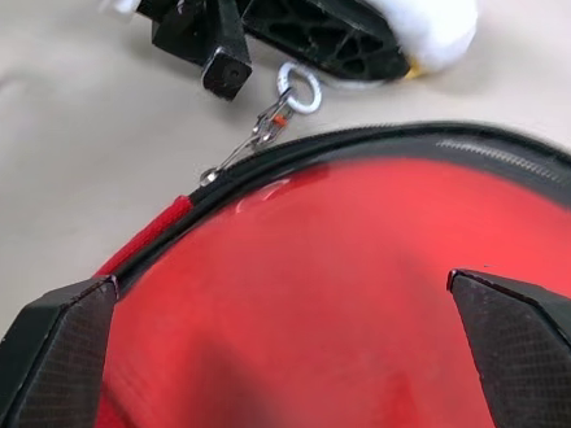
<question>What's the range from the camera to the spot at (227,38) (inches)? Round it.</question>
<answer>7 inches.</answer>
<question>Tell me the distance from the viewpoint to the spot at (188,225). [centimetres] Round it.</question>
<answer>15 centimetres.</answer>
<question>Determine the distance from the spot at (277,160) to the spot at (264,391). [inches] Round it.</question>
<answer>3 inches.</answer>
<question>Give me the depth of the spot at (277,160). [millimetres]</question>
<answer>168 millimetres.</answer>
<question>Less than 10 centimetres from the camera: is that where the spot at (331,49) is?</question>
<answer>No.</answer>
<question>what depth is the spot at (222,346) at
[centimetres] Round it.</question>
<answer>13 centimetres.</answer>
